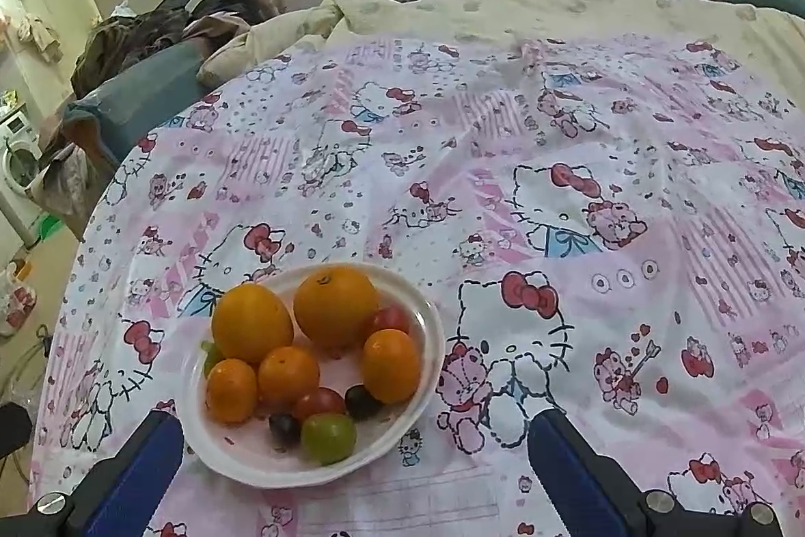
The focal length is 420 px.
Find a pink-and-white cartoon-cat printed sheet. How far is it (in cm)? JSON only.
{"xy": [635, 239], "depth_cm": 28.3}
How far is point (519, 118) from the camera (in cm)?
45.7
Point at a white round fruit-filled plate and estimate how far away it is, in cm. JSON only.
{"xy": [244, 452], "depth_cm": 26.0}
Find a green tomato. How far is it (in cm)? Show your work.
Location: (328, 436)
Edge pixels: (301, 439), (356, 439)
Size in pixels = 356 − 301 = 55 px
Actual size ≈ 3.2 cm
Distance = focal length × actual size ÷ size in pixels = 420 × 3.2 ÷ 55 = 24.4 cm
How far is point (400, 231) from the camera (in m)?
0.382
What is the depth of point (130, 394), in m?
0.300
